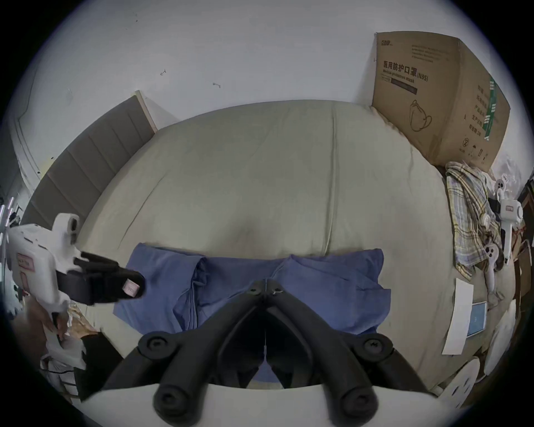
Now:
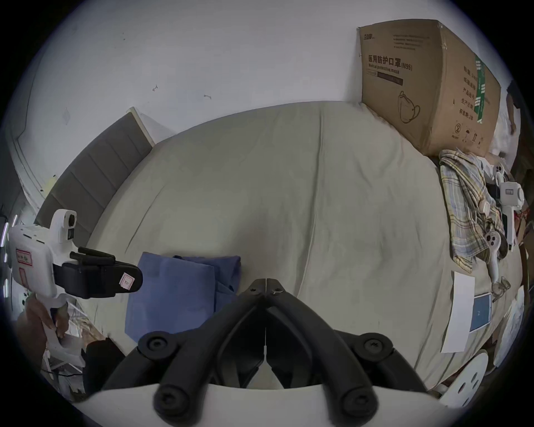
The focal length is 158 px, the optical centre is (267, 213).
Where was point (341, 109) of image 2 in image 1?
[352, 111]
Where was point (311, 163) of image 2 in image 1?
[325, 162]
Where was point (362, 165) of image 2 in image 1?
[374, 169]
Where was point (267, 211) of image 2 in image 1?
[280, 207]
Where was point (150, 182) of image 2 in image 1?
[152, 168]
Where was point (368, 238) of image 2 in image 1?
[379, 242]
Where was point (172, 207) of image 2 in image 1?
[175, 196]
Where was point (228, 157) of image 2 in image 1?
[237, 148]
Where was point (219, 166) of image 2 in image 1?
[228, 157]
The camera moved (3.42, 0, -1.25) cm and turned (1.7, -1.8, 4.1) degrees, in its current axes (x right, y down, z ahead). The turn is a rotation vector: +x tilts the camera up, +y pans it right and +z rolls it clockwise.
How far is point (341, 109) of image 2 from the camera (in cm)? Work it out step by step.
Same point in image 1: (352, 111)
Lens distortion: too large to triangulate
Depth ≈ 60.2 cm
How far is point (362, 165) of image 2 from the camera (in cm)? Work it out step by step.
Same point in image 1: (374, 169)
Lens distortion: too large to triangulate
Depth ≈ 33.8 cm
